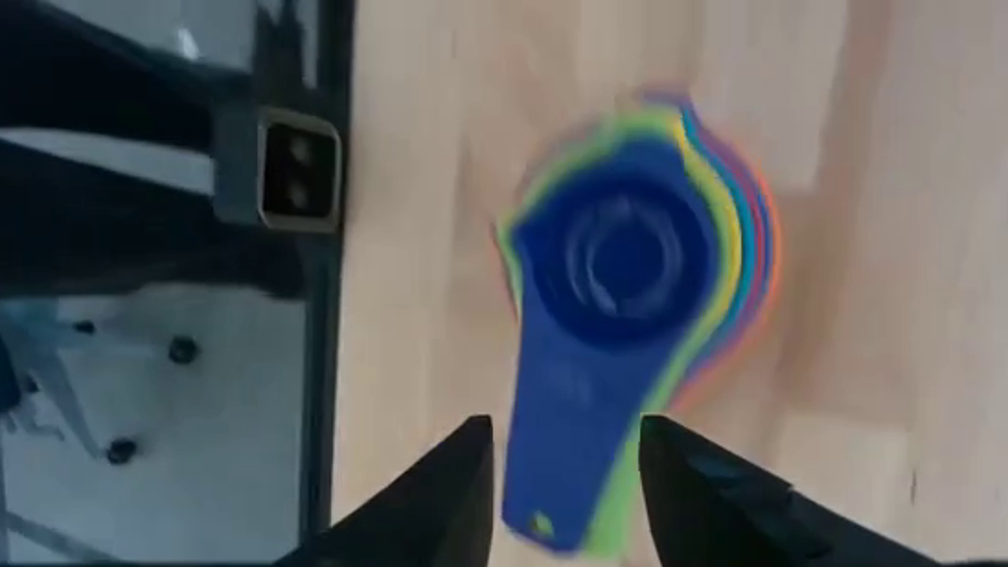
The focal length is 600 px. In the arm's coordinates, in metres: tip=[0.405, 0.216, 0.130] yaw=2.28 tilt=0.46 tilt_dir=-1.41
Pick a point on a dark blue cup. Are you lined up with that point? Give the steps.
Dark blue cup: pixel (600, 293)
Going straight down, the gripper lands at: (642, 376)
Error right in the image ~ -0.015 m
Error up in the image ~ 0.022 m
Image right, in the arm's axes = (cos(yaw), sin(yaw)) = (cos(2.28), sin(2.28)) = (-0.651, 0.759)
Image up, in the arm's axes = (-sin(yaw), cos(yaw)) = (-0.759, -0.651)
Move = error right * image right + error up * image up = -0.015 * (-0.651, 0.759) + 0.022 * (-0.759, -0.651) = (-0.007, -0.026) m
New position = tip + move = (0.405, 0.216) + (-0.007, -0.026) = (0.398, 0.190) m
Distance to move = sqrt((-0.007)**2 + (-0.026)**2) = 0.027 m
Lined up (within 0.02 m)? 0.027 >= 0.02, so no
